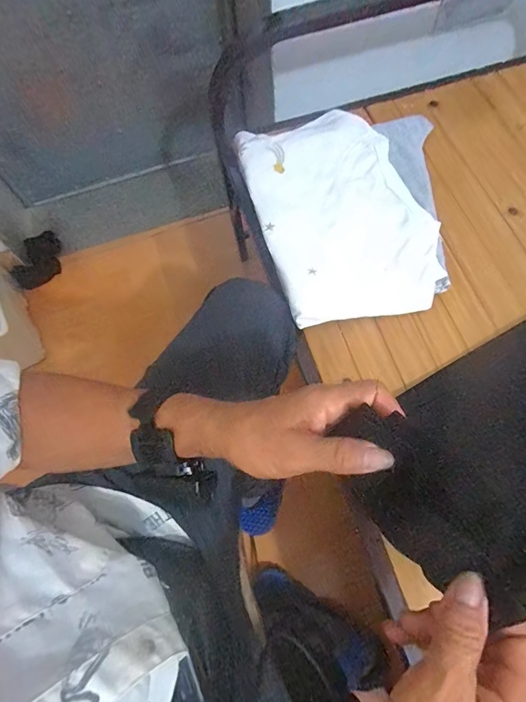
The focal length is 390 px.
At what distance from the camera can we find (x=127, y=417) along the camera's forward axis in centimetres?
30.9

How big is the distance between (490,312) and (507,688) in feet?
1.450

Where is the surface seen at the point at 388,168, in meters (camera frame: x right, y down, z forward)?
(0.196, -0.284, 0.612)

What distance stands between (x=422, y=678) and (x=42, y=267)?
109.2 cm

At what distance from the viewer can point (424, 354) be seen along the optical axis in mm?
519

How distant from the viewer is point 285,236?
0.557 metres

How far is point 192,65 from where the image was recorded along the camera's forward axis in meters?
1.038

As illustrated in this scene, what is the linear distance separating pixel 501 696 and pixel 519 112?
84.2 cm

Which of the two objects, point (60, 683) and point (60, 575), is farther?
point (60, 575)

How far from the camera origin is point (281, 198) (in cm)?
59.6

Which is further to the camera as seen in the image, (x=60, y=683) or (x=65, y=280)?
(x=65, y=280)

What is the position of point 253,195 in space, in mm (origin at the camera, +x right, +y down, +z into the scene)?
(-14, -239, 602)

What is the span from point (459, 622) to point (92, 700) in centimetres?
22.2

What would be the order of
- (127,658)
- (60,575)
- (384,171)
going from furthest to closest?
(384,171)
(60,575)
(127,658)

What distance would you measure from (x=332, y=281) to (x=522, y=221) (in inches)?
12.85

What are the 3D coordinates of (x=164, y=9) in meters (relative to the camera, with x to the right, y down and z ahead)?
(-0.228, -0.786, 0.903)

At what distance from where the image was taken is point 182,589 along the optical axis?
412 millimetres

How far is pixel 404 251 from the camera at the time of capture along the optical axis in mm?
543

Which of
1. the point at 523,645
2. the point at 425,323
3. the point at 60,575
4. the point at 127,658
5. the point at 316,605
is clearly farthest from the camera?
the point at 316,605

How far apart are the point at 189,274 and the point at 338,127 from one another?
1.796 ft

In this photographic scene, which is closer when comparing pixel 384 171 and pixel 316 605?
pixel 384 171

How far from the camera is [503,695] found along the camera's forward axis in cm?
20.8

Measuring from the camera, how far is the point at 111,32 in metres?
0.854
